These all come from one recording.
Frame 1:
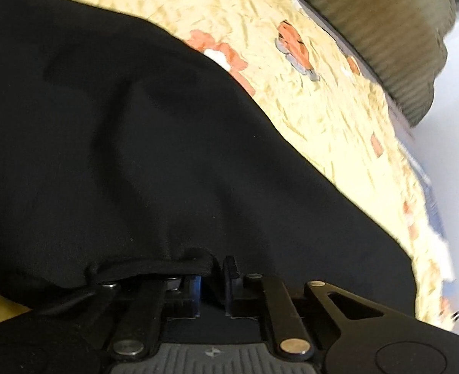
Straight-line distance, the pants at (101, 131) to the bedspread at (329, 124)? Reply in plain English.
From the pants at (101, 131) to the bedspread at (329, 124) it is 33.5 cm.

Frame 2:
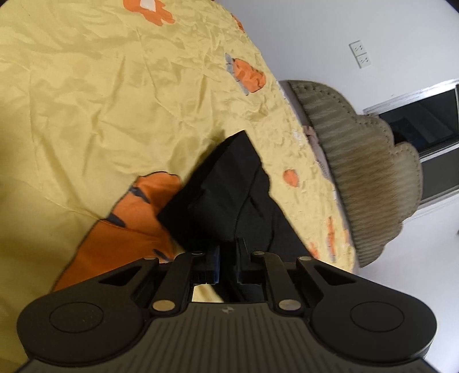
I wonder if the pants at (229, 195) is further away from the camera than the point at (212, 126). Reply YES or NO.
NO

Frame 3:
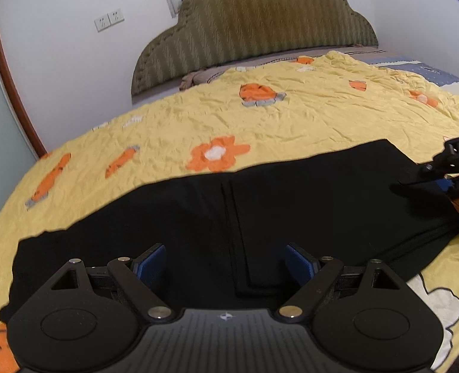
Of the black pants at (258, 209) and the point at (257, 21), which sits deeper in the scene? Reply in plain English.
When the black pants at (258, 209) and the point at (257, 21) are compared by camera distance, the farther is the point at (257, 21).

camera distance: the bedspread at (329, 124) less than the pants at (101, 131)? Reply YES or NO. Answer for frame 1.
NO

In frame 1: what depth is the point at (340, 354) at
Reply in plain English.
The distance between the lens and the point at (340, 354) is 5.4 cm.

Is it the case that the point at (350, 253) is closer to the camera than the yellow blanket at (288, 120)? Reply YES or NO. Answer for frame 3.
YES

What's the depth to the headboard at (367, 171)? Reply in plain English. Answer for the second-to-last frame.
Looking through the camera, the headboard at (367, 171) is about 137.4 cm away.

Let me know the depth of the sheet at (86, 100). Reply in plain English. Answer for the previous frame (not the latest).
Seen from the camera, the sheet at (86, 100) lies at a depth of 12.0 cm.

